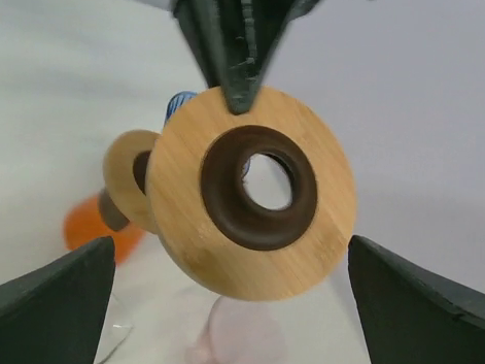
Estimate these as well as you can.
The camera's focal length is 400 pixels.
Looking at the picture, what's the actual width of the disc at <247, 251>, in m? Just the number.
0.118
